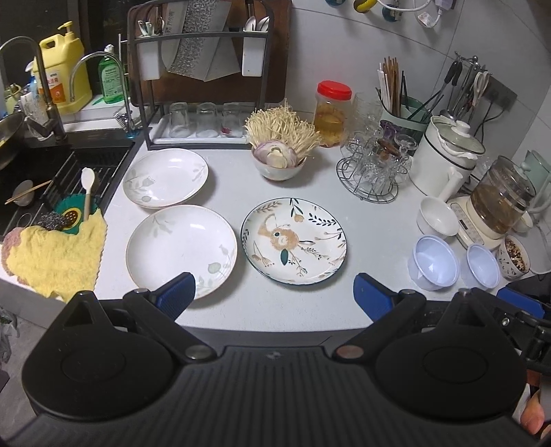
**Question:** If this image were split down the middle into two tiles, which tile would lack the part of the fuzzy yellow cloth located at (56, 263), left or right?
**Answer:** Right

**Question:** Turning the photo upside down by spinning it 180 degrees, on which side would the flower-pattern plate located at (165, 177) appear, left or right?
**Answer:** Right

**Question:** To slide the flower-pattern plate located at (165, 177) toward the centre of the photo, which side of it should you push on, left or right?
**Answer:** Left

